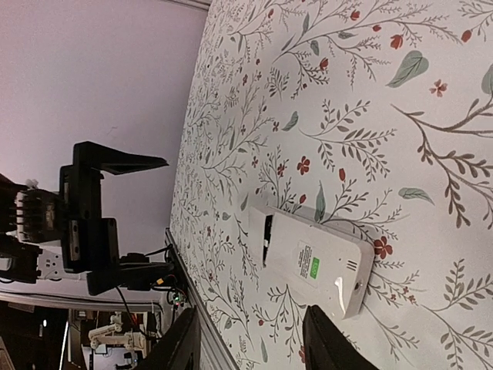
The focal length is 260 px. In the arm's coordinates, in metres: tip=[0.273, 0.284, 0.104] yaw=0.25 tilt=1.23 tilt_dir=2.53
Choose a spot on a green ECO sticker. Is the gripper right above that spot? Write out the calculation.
Green ECO sticker: at (316, 262)
Where the gripper would land: (387, 294)
Error right in the picture: about -0.046 m
Error up in the picture: about 0.026 m
Picture right, in the arm's axes = (cos(yaw), sin(yaw)) = (cos(0.25), sin(0.25)) = (0.969, 0.247)
Picture up, in the arm's axes = (-sin(yaw), cos(yaw)) = (-0.247, 0.969)
Move = error right * picture right + error up * picture up = -0.046 * (0.969, 0.247) + 0.026 * (-0.247, 0.969) = (-0.051, 0.014) m
New position = tip + move = (0.273, 0.284) + (-0.051, 0.014) = (0.222, 0.298) m
Distance to move = sqrt((-0.051)^2 + 0.014^2) = 0.053 m
Lined up (within 0.02 m)? 0.053 >= 0.02, so no
